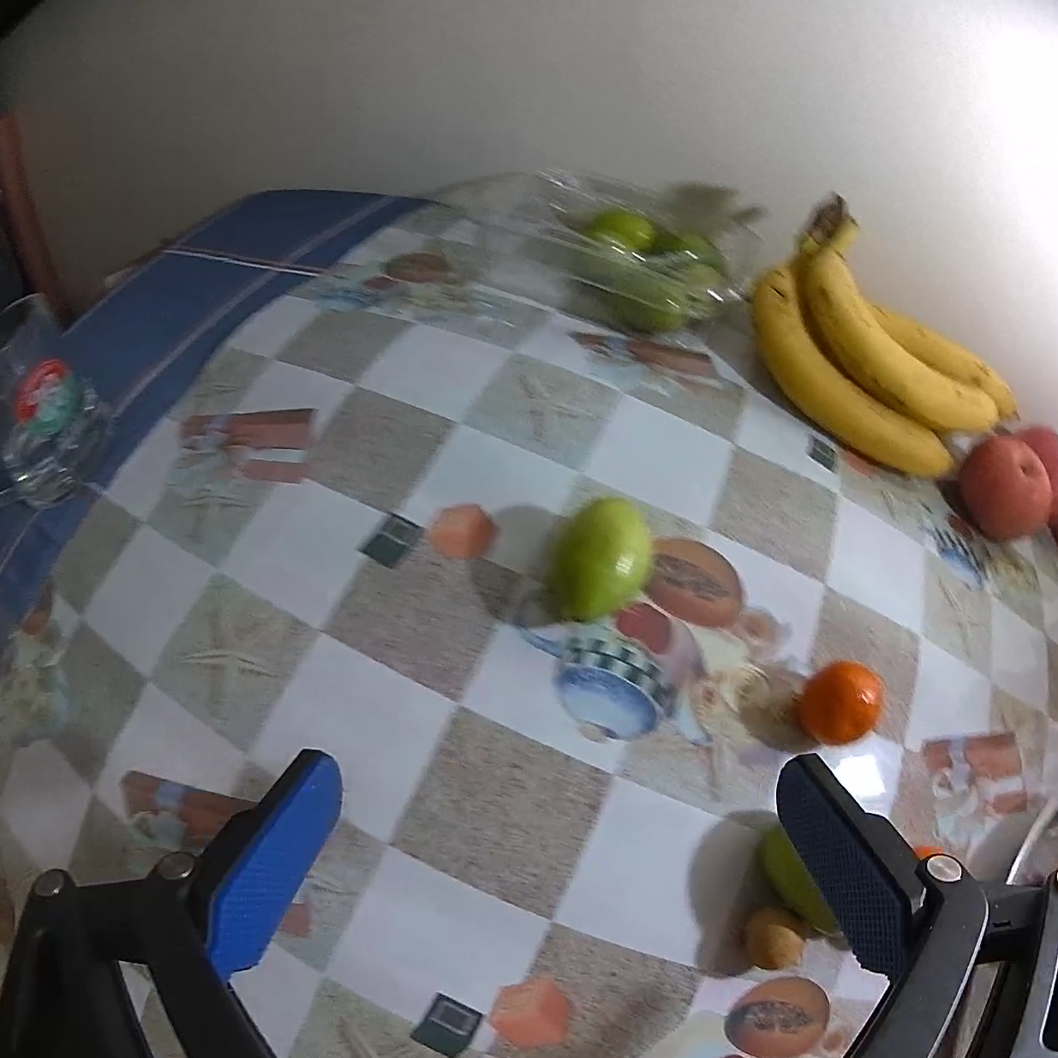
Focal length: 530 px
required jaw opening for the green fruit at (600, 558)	4 cm.
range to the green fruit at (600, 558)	20 cm.
